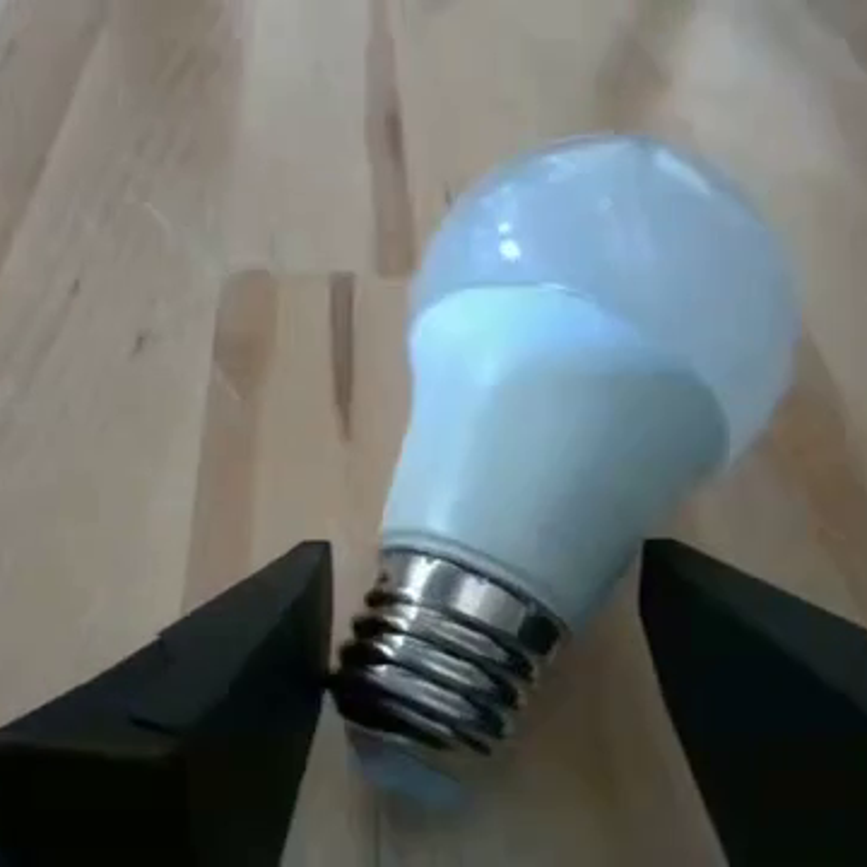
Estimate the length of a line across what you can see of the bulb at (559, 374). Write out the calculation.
Actual size ~ 7.3 cm
Opposite edges: (354, 625), (721, 179)
Size in pixels = sqrt((721 - 354)**2 + (625 - 179)**2) = 578 px
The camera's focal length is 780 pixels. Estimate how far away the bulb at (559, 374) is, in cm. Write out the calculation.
Distance from the camera = focal length * actual size / size in pixels = 780 * 7.3 / 578 = 9.9 cm
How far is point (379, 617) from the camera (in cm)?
8.9
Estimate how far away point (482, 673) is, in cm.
8.6
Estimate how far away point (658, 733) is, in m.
0.115
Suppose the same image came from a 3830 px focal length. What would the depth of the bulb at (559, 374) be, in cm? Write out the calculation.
Distance from the camera = focal length * actual size / size in pixels = 3830 * 7.3 / 578 = 48.4 cm
